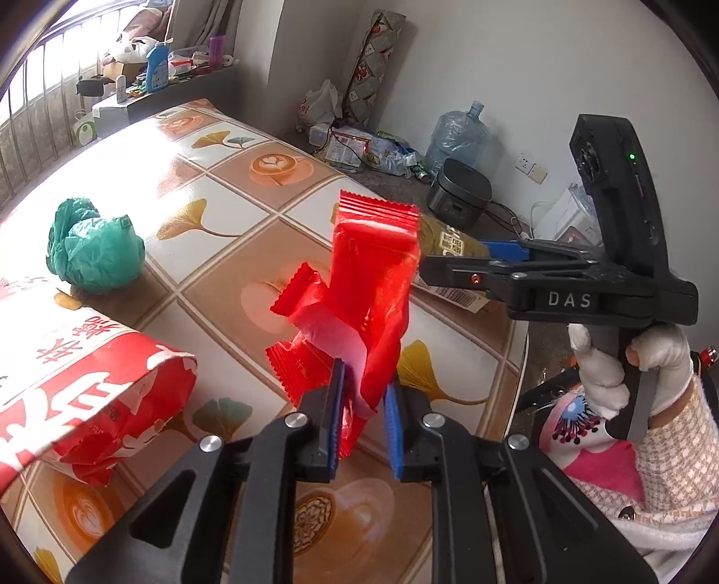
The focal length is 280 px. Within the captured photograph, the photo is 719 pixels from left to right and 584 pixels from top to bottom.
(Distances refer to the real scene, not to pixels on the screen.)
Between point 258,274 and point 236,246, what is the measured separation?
29 mm

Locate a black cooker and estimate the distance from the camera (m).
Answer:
(459, 193), 0.923 m

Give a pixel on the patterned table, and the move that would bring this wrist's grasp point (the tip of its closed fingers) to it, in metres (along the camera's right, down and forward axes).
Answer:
(234, 189), offset (-0.104, -0.129, 0.069)

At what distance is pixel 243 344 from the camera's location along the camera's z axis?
13.9 cm

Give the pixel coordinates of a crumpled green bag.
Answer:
[95,247]

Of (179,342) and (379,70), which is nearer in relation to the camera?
(179,342)

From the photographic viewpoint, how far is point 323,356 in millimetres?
121

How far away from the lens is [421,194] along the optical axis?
1139 millimetres

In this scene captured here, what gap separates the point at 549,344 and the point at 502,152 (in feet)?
3.22

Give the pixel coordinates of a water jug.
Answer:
(459, 135)

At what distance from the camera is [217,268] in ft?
0.52

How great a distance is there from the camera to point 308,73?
980 millimetres

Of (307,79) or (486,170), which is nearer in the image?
(307,79)

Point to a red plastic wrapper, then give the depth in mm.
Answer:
(360,288), 108 mm

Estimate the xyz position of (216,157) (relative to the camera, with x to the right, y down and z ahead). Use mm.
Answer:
(-142, -145, 221)

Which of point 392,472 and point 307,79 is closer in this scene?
point 392,472

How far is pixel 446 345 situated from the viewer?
0.17m

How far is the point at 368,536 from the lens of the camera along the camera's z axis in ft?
0.33

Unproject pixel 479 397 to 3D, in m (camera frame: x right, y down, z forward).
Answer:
(0.074, 0.059, 0.154)

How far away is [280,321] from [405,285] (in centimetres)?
8.2

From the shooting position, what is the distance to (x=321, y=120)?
3.736 ft

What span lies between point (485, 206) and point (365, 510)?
1082 millimetres
